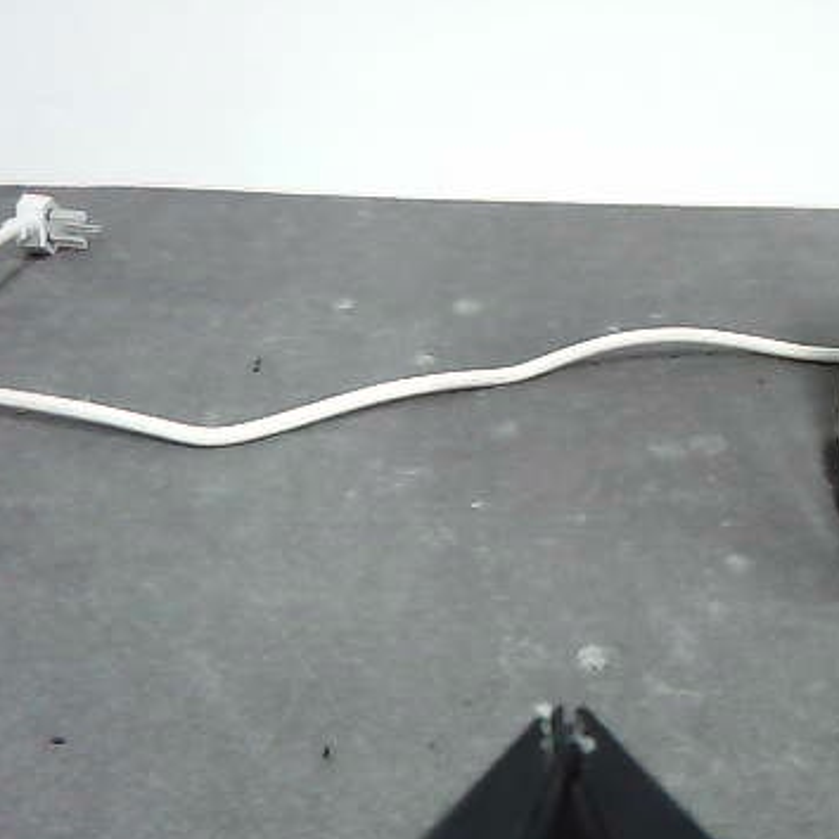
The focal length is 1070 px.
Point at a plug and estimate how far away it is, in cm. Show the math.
Pixel: (55, 228)
Edges: (20, 222), (95, 222)
Size in the image = 95 - 20 = 75 px
Actual size ≈ 4.4 cm
Depth = focal length × actual size / size in the image = 1070 × 4.4 / 75 = 62.8 cm
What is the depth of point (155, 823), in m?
0.27
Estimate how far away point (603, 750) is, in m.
0.12
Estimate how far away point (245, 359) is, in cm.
50.2
